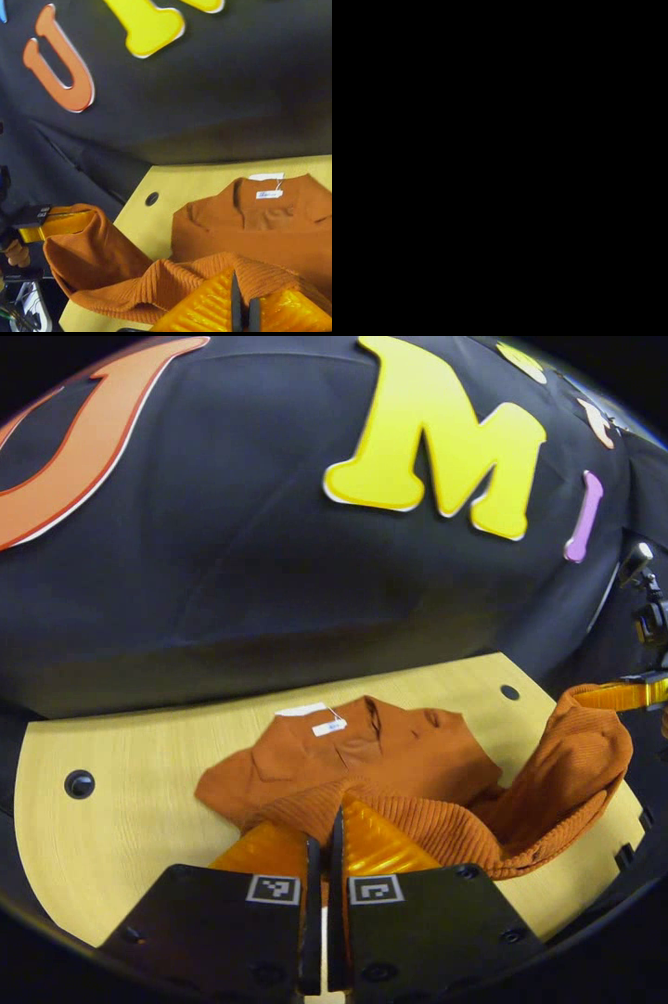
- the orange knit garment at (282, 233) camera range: 0.372 meters
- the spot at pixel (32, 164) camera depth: 0.924 meters
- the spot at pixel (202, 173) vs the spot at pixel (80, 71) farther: The spot at pixel (202, 173)
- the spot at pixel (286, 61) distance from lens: 0.260 meters
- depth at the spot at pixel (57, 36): 0.416 meters
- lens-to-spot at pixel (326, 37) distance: 0.201 meters
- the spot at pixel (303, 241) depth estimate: 0.330 meters
